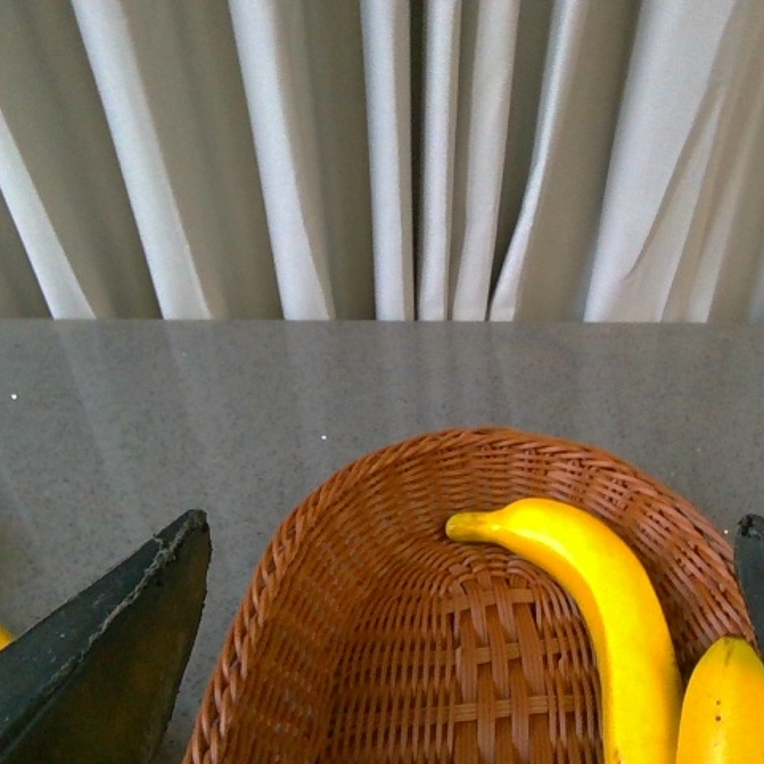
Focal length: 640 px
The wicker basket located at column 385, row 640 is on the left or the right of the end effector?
Left
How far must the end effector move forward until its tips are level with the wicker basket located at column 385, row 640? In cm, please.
15.0 centimeters
